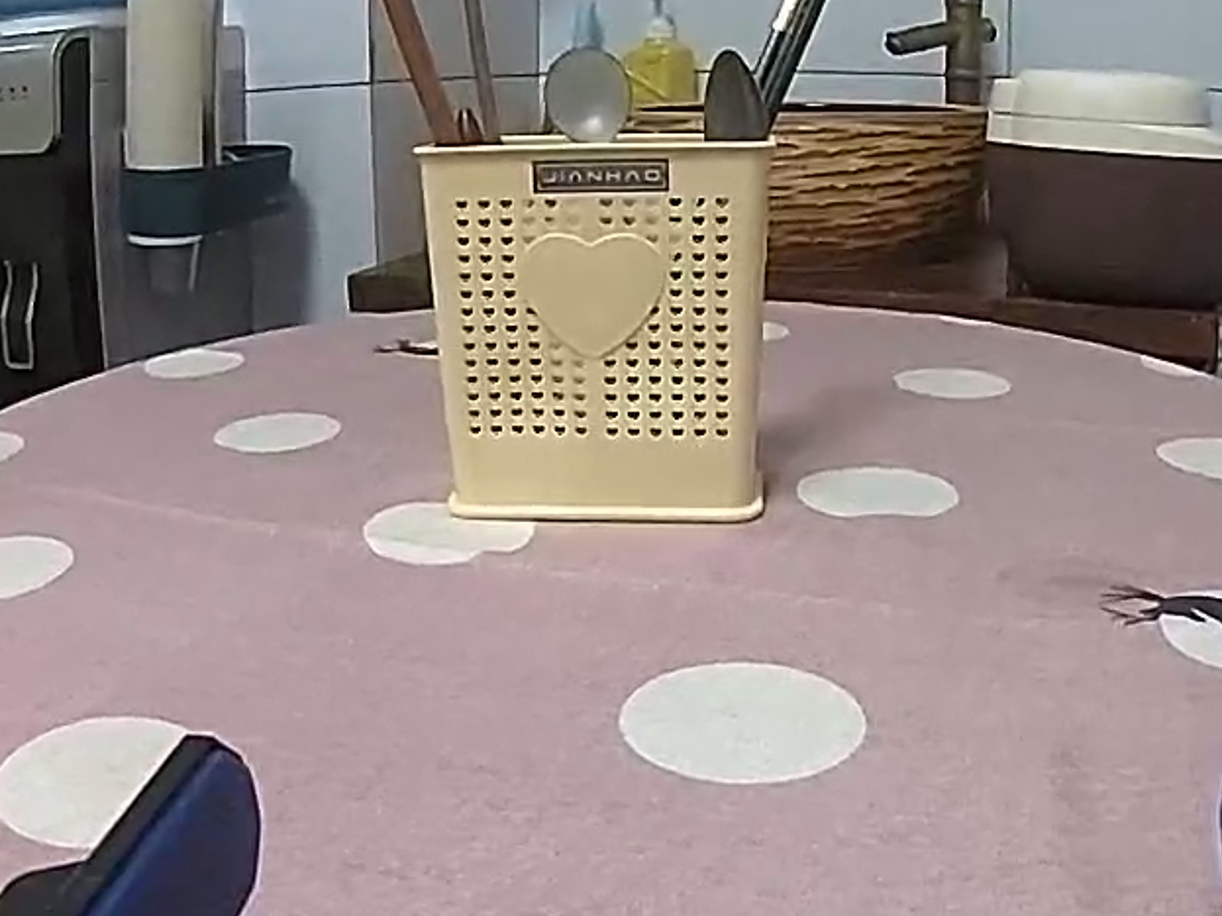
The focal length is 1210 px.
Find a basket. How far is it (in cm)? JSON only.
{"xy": [599, 277], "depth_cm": 47.0}
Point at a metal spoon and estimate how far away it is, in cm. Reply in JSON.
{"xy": [589, 83], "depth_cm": 48.5}
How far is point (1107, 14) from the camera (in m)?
1.317
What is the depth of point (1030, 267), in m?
0.974
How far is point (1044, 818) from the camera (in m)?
0.292
